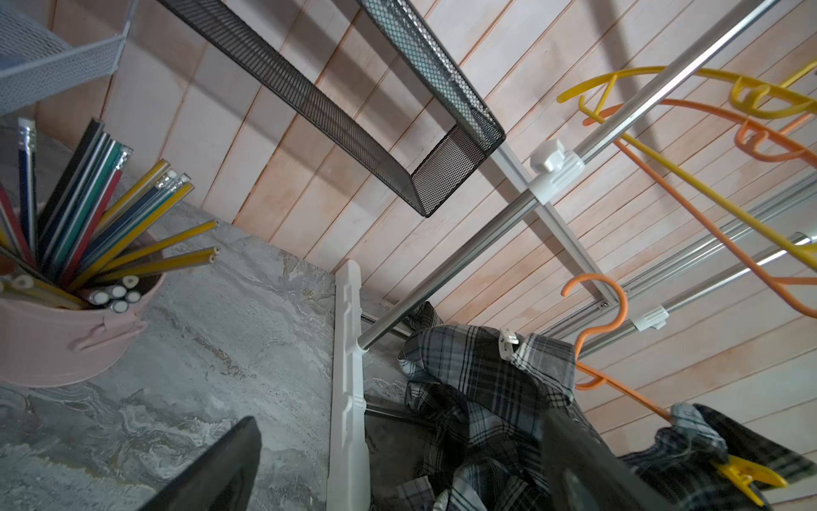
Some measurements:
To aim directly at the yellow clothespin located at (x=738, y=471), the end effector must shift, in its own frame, down.
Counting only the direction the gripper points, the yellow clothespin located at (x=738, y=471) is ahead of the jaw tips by 0.071 m.
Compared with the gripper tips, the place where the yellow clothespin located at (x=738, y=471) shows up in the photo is lower.
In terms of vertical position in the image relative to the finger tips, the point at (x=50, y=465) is further down.
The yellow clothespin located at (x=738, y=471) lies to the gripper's right.
